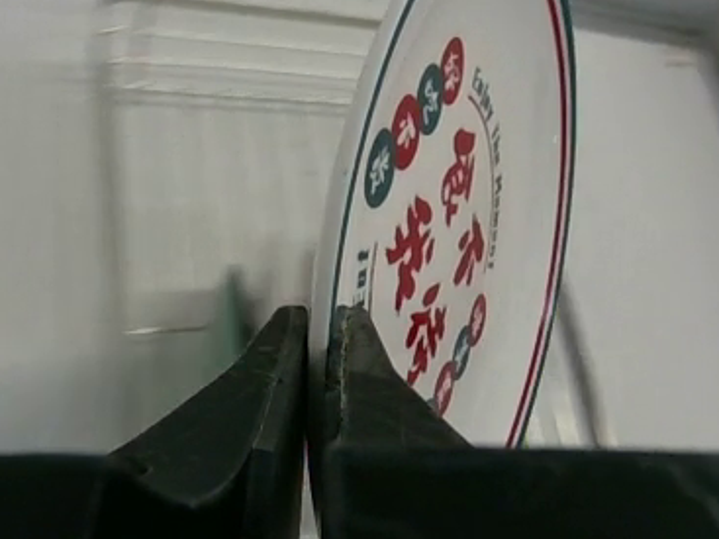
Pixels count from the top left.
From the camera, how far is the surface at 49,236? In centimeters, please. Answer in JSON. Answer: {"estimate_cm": 51.8}
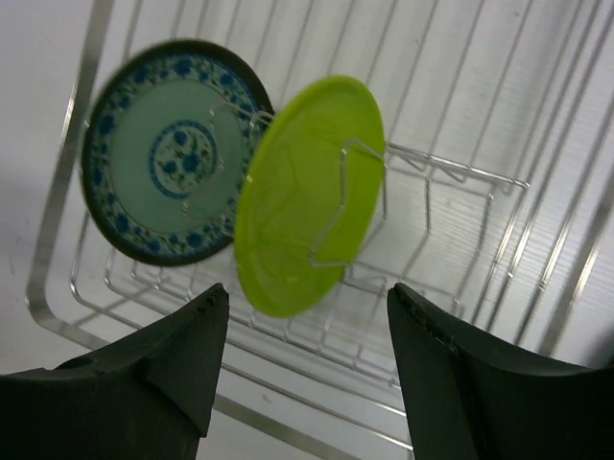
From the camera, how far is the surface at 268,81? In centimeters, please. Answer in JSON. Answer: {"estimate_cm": 31.6}
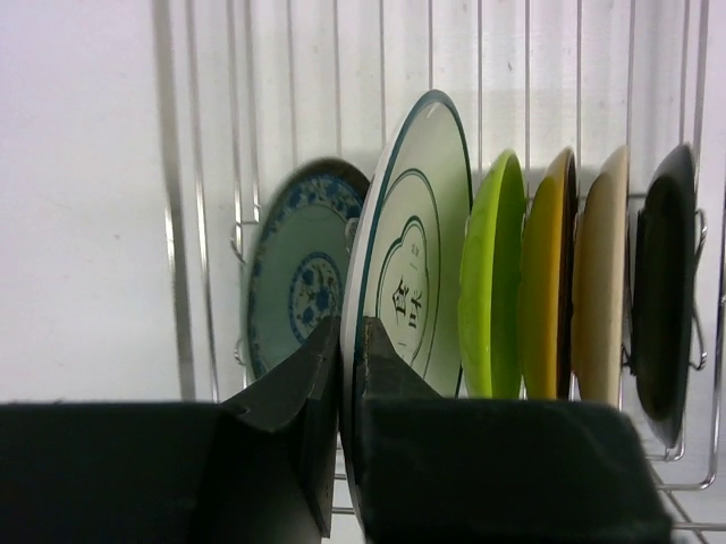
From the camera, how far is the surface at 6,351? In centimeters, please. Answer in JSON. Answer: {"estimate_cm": 36.0}
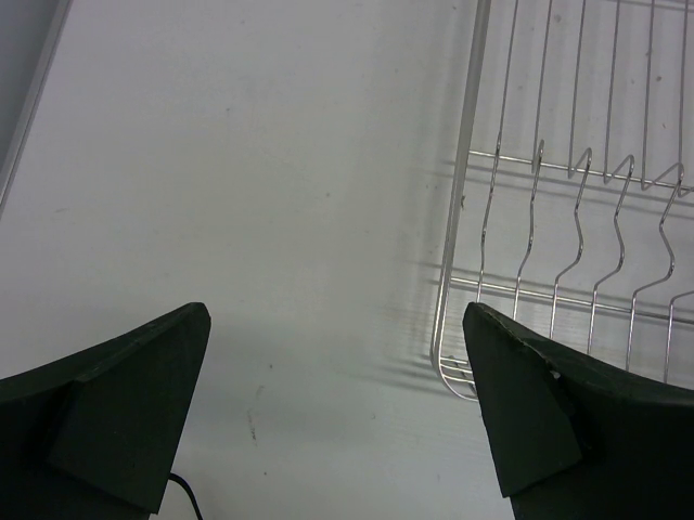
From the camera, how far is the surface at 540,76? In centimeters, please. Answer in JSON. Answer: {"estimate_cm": 38.6}
